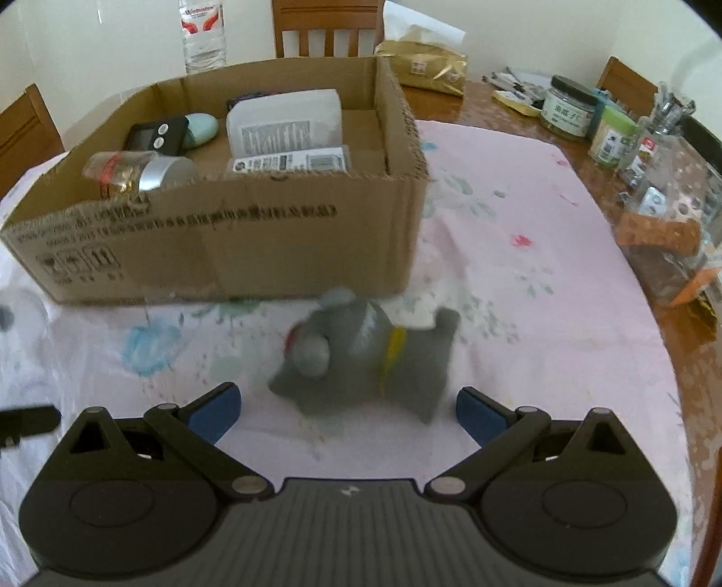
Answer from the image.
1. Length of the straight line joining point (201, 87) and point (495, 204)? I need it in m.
0.308
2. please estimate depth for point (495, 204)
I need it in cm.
23.4
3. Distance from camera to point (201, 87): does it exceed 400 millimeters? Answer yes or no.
no
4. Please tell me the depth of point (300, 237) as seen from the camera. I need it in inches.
5.4
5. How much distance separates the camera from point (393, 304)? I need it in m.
0.178
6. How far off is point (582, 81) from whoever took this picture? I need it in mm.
883
